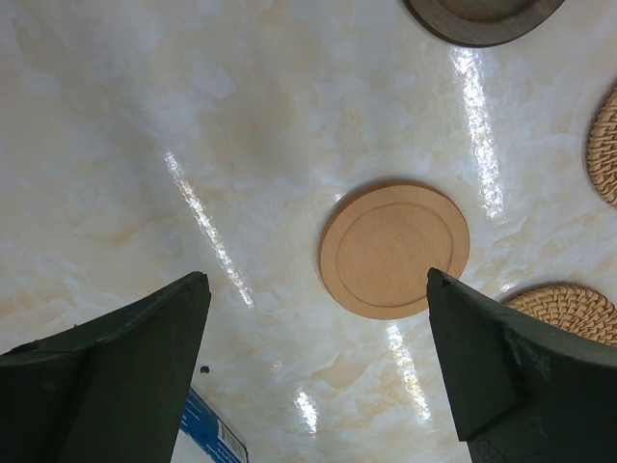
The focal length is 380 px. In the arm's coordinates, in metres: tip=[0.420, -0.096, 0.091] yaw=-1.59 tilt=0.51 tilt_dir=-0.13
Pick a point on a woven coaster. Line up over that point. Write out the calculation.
Woven coaster: pixel (576, 309)
Spot straight below the gripper: (309, 220)
Offset right in the picture ≈ 0.176 m
Offset up in the picture ≈ -0.069 m
Picture right, in the arm's axes = (cos(yaw), sin(yaw)) = (cos(-1.59), sin(-1.59)) = (-0.019, -1.000)
Picture up, in the arm's axes = (-sin(yaw), cos(yaw)) = (1.000, -0.019)
Move = offset right × picture right + offset up × picture up = 0.176 × (-0.019, -1.000) + (-0.069) × (1.000, -0.019) = (-0.072, -0.175) m
Target = tip + move = (0.420, -0.096) + (-0.072, -0.175) = (0.348, -0.271) m
Distance to move = √((-0.072)² + (-0.175)²) = 0.189 m
Lined up before moving (within 0.02 m)? 0.189 ≥ 0.02, so no
